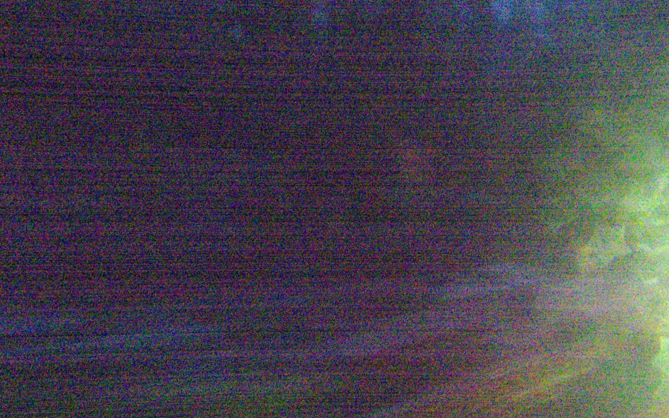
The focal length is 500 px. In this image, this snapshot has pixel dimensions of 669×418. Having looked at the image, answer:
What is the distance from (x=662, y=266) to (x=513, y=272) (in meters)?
2.96

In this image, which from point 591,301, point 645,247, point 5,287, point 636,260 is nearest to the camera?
point 5,287

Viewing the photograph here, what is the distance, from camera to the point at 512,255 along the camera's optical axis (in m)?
9.71

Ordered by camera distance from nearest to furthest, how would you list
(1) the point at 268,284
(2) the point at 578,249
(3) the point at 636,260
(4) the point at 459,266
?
(1) the point at 268,284
(4) the point at 459,266
(3) the point at 636,260
(2) the point at 578,249

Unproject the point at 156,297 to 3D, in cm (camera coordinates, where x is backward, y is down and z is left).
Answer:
(-492, 82, 169)

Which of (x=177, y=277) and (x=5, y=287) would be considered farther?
(x=177, y=277)

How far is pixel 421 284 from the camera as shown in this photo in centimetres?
720

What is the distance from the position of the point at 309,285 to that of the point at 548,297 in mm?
3402

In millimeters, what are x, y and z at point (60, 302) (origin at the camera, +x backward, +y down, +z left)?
(-4468, 776, 2336)

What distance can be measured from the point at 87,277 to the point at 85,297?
0.67 metres

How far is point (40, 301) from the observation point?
14.6 ft

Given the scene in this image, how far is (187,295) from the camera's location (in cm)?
513

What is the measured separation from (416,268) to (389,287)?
111cm

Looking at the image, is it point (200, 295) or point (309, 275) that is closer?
point (200, 295)

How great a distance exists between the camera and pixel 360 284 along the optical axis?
692 cm

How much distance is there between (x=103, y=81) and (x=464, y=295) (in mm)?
5200

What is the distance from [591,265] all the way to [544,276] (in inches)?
45.9

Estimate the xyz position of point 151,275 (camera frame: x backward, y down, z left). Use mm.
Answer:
(-5768, 716, 2035)

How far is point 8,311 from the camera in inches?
159

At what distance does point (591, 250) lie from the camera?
34.6ft

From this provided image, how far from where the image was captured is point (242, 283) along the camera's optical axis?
605 centimetres

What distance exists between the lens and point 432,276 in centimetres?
781

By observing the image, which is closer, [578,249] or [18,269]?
[18,269]
